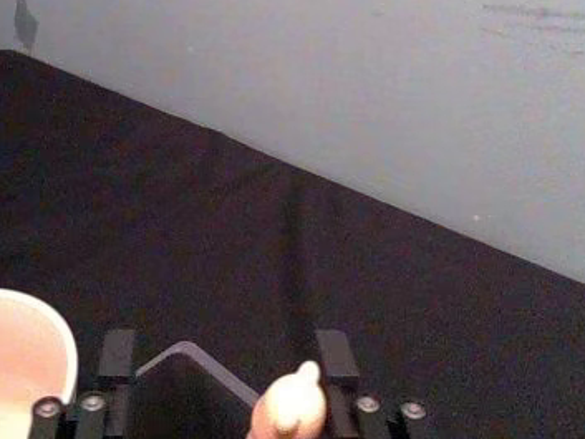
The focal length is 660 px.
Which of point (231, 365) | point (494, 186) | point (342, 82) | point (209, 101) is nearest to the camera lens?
point (231, 365)

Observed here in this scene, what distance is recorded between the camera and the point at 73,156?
581 mm

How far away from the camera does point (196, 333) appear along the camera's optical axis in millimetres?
394

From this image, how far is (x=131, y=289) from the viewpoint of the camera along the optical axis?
1.400 ft

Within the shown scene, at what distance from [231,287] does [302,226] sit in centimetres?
8.0

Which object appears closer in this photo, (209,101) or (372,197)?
(372,197)

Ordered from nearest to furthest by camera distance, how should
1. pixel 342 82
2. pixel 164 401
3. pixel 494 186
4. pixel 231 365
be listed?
pixel 164 401
pixel 231 365
pixel 494 186
pixel 342 82

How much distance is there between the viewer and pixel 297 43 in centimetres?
50.1

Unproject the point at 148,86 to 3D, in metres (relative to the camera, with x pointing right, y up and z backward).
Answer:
(-0.151, 0.139, -0.667)

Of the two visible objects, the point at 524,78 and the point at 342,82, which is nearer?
the point at 524,78

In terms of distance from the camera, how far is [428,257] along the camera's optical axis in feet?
1.47

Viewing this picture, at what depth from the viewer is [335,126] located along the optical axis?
0.52m

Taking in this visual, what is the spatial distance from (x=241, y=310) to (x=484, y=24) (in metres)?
0.23

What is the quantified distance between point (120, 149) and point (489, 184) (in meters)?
0.32

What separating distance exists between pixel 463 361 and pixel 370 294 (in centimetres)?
6.9

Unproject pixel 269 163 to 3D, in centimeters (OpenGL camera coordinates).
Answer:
(-2.0, 4.8, -55.5)

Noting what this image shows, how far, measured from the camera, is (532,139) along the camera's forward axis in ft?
1.36

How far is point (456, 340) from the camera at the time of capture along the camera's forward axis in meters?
0.39

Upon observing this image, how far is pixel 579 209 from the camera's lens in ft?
1.37

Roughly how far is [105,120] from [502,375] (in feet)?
1.46

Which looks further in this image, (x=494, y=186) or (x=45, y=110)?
(x=45, y=110)

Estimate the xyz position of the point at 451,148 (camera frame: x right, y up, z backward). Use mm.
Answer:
(105, 49, -455)

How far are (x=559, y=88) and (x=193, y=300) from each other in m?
0.25
